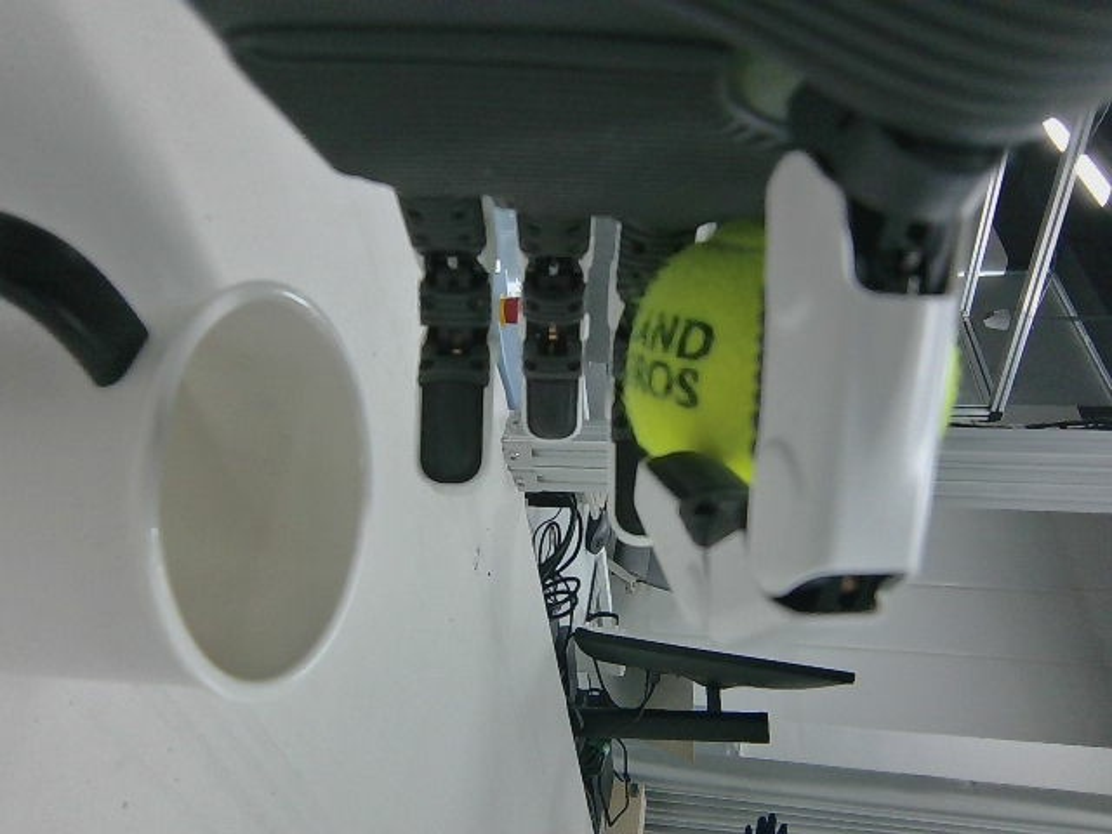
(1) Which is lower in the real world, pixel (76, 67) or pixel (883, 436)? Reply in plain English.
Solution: The one that's lower is pixel (76, 67).
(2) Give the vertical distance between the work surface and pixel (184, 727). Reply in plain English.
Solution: Pixel (184, 727) is 0.0 centimeters above the work surface.
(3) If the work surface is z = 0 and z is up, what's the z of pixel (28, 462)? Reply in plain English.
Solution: Relative to the work surface, the height of pixel (28, 462) is 6.0 centimeters.
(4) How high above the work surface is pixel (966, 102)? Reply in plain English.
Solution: Measured up from the work surface, pixel (966, 102) is at 20.7 centimeters.
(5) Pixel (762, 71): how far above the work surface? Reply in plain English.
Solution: Pixel (762, 71) is 19.3 centimeters above the work surface.
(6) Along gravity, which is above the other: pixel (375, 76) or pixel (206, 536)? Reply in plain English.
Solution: Of pixel (375, 76) and pixel (206, 536), pixel (375, 76) is higher.
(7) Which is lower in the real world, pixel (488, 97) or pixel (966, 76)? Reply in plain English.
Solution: The one that's lower is pixel (488, 97).
